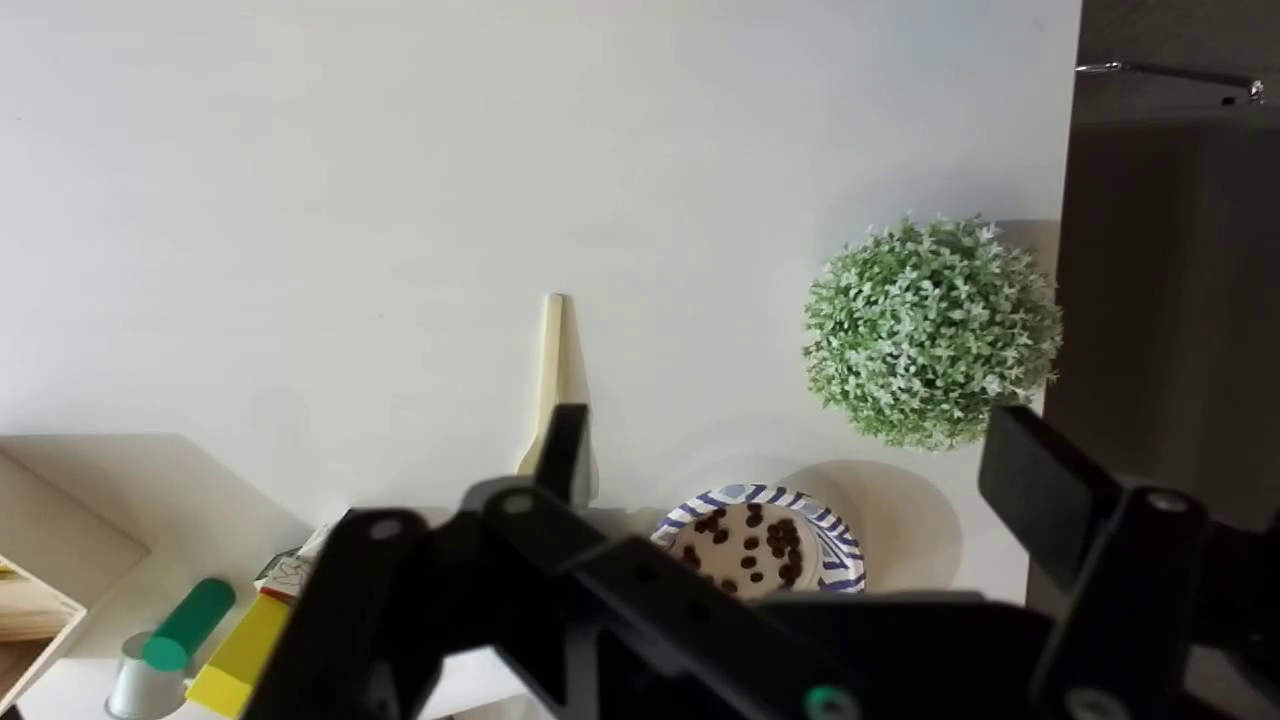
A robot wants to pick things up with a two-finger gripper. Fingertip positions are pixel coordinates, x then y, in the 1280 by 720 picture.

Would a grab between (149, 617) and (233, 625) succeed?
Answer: Yes

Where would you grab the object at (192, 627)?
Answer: [[161, 602], [225, 643]]

